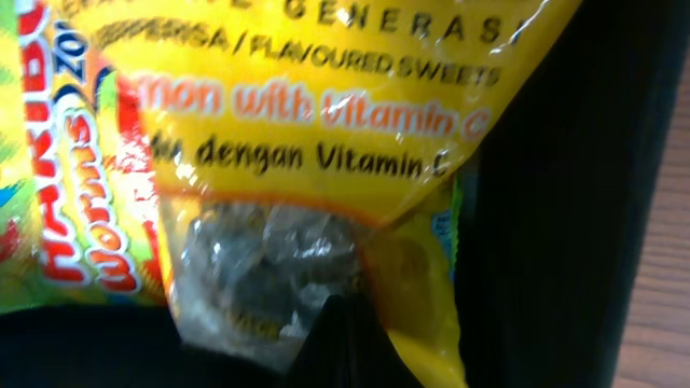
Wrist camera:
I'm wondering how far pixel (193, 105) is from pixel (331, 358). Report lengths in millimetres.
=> Estimated: 69 millimetres.
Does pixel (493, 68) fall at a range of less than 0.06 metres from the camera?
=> Nope
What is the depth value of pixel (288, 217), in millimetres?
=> 99 millimetres.
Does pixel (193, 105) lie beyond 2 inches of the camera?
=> Yep
